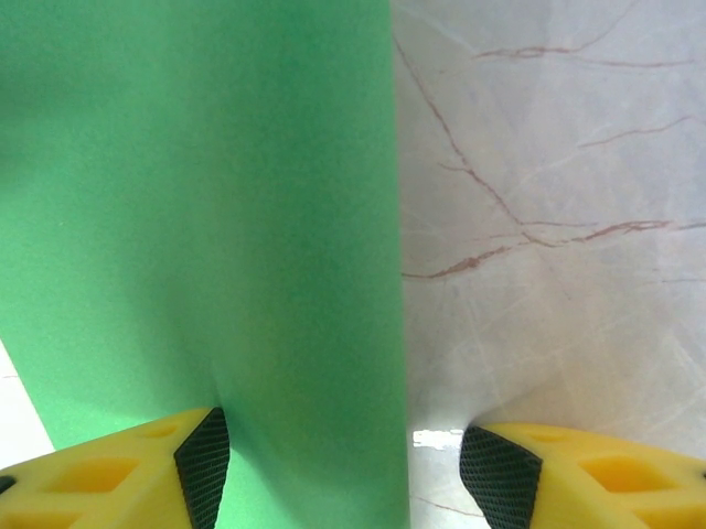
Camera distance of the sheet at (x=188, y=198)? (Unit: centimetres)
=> 7cm
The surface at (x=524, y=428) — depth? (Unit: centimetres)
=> 8cm
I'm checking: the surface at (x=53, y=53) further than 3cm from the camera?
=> yes
